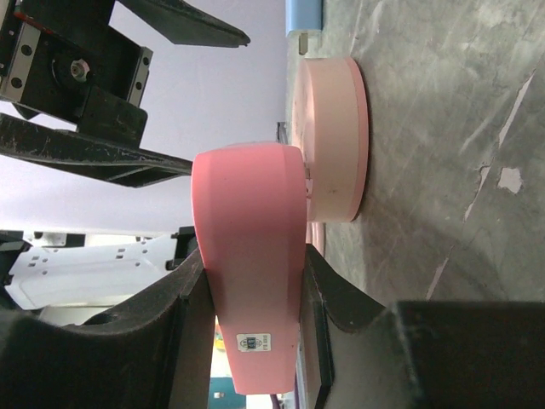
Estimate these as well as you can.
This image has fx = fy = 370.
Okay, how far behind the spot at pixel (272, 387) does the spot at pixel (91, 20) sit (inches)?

2.6 in

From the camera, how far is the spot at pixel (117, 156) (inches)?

9.0 in

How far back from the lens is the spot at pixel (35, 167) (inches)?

29.4 in

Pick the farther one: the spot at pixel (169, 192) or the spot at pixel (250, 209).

the spot at pixel (169, 192)

